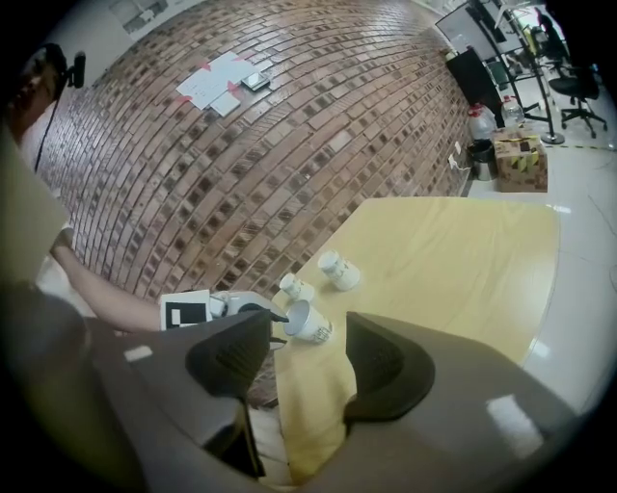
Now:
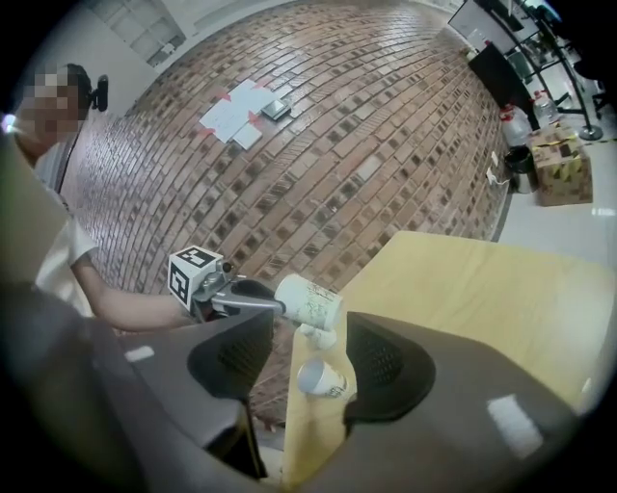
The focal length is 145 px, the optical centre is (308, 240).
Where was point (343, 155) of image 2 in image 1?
[317, 128]
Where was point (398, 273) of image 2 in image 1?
[367, 230]
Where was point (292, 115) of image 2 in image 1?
[271, 87]
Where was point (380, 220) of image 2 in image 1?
[349, 188]
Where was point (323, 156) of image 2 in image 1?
[298, 127]
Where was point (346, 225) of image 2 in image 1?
[318, 192]
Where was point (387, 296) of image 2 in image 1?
[358, 248]
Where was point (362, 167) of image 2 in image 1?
[334, 139]
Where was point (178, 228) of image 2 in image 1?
[148, 198]
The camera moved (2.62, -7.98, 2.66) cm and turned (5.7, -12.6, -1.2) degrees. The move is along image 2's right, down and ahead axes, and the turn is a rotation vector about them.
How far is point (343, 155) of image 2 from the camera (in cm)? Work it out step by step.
Same point in image 1: (317, 128)
Lens distortion: too large to triangulate
Estimated depth ~ 49.6 cm
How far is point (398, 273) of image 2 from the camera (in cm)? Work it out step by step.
Same point in image 1: (367, 230)
Lens distortion: too large to triangulate
Estimated depth ~ 36.8 cm
